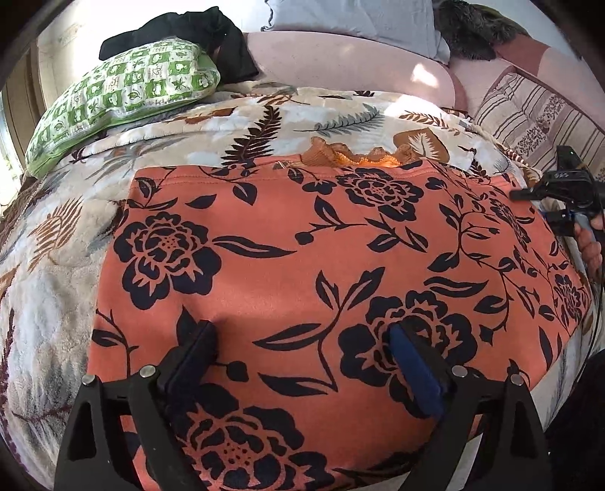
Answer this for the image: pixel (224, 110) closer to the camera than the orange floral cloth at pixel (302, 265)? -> No.
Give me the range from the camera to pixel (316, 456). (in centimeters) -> 6.6 cm.
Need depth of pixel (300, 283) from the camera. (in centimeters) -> 12.4 cm.
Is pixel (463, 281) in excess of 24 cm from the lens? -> No.
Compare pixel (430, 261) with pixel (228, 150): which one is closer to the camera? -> Pixel (430, 261).
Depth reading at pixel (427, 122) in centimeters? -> 42.9 cm.
